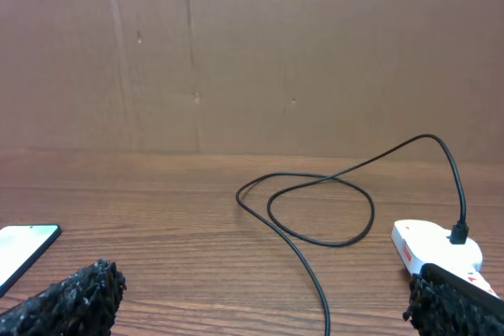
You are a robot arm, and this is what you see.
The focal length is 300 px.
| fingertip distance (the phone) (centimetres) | 41 |
